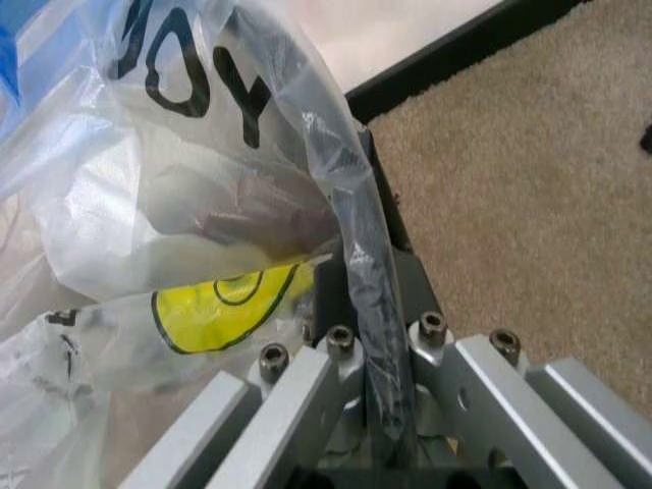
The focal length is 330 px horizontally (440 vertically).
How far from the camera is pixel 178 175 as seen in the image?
12.2cm

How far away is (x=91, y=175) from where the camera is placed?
12.1cm

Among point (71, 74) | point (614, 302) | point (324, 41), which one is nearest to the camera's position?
point (71, 74)

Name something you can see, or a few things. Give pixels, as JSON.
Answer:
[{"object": "trash bin", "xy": [368, 276]}]

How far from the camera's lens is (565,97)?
371 millimetres

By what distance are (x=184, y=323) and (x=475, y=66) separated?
0.446 m

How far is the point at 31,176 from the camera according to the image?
125 mm

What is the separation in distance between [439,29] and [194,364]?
0.407 metres

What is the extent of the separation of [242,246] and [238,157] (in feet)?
0.091

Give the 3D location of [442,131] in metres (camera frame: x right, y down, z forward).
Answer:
(0.154, -0.109, 0.421)

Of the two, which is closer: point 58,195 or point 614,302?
point 58,195

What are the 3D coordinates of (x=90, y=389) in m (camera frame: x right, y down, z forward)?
(-0.093, 0.043, 0.131)

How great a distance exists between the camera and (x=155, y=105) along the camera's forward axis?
0.377 ft

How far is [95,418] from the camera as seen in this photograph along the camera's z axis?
133mm

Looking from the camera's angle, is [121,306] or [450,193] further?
[450,193]

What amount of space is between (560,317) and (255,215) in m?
0.303

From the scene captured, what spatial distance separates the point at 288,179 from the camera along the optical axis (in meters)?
0.125

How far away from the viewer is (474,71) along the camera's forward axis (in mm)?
431
